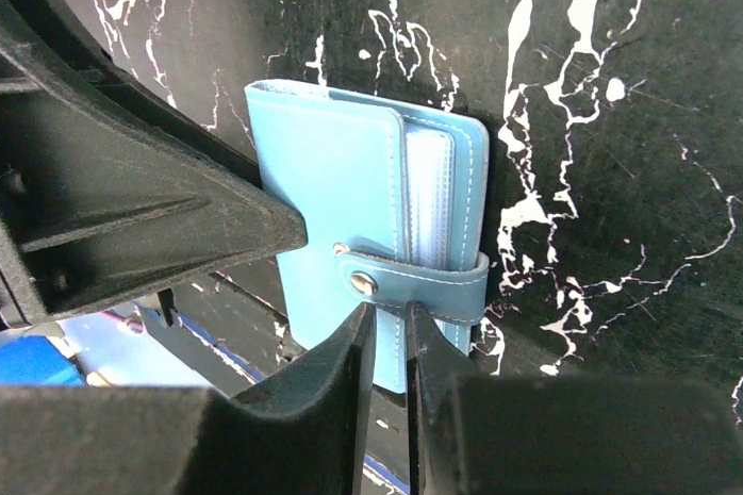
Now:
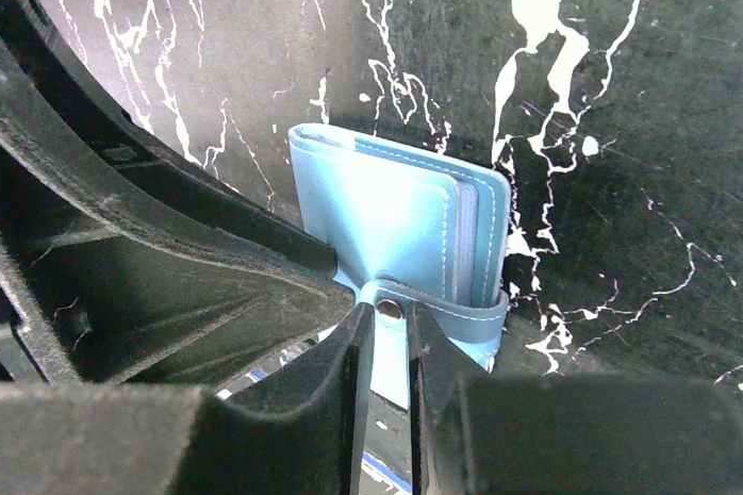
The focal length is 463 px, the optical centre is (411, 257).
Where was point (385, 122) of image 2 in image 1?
[387, 81]
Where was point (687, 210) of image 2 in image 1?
[727, 157]
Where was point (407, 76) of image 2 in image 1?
[410, 25]
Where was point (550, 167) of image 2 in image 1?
[570, 118]
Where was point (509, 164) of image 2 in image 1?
[523, 118]
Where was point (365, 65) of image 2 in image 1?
[365, 17]
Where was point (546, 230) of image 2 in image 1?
[564, 192]
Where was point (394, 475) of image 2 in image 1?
[395, 478]
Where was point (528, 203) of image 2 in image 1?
[544, 162]
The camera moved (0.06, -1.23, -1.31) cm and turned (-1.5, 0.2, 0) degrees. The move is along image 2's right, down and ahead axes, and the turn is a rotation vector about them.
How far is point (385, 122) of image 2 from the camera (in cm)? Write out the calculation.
Match in image 1: (387, 81)
Lens distortion: small
Corrected for the turn = (387, 81) rotated by (1.5, -0.2, 0) degrees = (385, 67)
Parallax in y = 67 - 122 = -55 px
Pixels from centre = 67 - 257 = -190 px
Depth = (focal length × move down - pixels from centre × move ahead) / parallax = (463 × (-1.23) - (-190) × (-1.31)) / (-55) = (-569.49 - 248.9) / (-55) = -818.39 / (-55) = 14.9 cm
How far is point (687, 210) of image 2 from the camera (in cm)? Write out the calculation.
Match in image 1: (727, 157)
Lens distortion: small
Corrected for the turn = (727, 157) rotated by (1.5, -0.2, 0) degrees = (727, 144)
Parallax in y = 144 - 210 = -66 px
Pixels from centre = 144 - 257 = -113 px
Depth = (focal length × move down - pixels from centre × move ahead) / parallax = (463 × (-1.23) - (-113) × (-1.31)) / (-66) = (-569.49 - 148.03) / (-66) = -717.52 / (-66) = 10.9 cm
